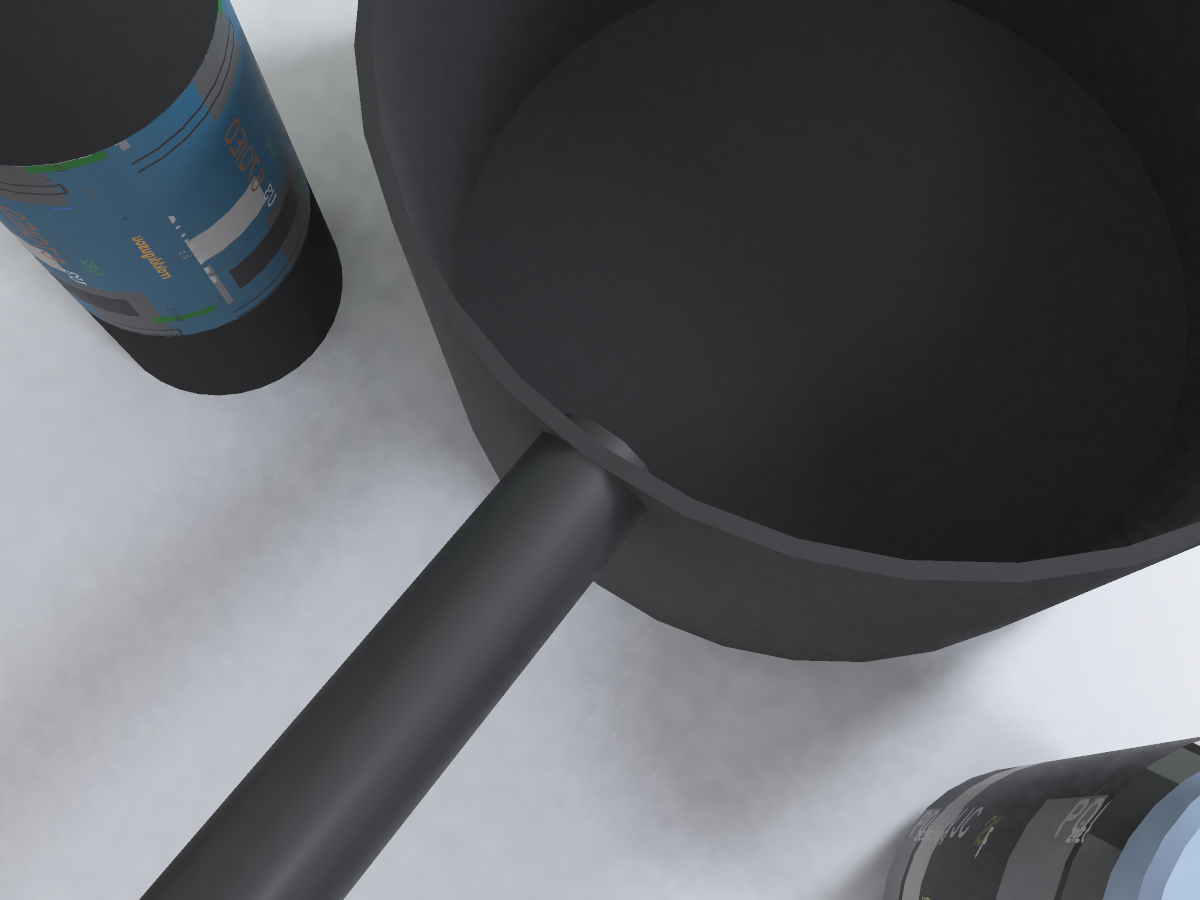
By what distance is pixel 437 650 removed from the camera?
7.16 inches

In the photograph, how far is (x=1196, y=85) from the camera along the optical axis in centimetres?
30.7

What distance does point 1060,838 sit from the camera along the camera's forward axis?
19.0cm

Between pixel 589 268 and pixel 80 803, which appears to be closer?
pixel 80 803

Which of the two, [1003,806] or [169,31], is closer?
[169,31]

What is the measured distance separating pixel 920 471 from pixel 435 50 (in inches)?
5.96

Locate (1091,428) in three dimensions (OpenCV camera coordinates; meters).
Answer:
(0.122, -0.005, 0.316)

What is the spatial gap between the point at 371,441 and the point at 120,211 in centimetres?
10.2

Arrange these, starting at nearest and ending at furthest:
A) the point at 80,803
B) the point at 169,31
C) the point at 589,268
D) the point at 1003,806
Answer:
1. the point at 169,31
2. the point at 1003,806
3. the point at 80,803
4. the point at 589,268

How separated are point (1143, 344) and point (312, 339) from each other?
0.210m

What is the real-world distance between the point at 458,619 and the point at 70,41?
0.104 m

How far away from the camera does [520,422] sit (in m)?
0.214

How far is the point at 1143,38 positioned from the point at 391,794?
263mm

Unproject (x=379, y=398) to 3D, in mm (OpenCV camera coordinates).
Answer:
(-56, -13, 322)

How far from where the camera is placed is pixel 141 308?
268 mm

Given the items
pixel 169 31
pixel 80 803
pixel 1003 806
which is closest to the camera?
pixel 169 31

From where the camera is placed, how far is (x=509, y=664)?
0.188m

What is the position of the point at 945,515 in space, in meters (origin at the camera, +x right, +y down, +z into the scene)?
(0.084, 0.016, 0.309)

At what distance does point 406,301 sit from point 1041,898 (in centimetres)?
21.1

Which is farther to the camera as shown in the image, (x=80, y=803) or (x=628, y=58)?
(x=628, y=58)

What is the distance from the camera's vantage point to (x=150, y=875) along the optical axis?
0.945 feet

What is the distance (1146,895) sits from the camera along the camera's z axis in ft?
0.528

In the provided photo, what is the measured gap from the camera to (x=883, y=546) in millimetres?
307
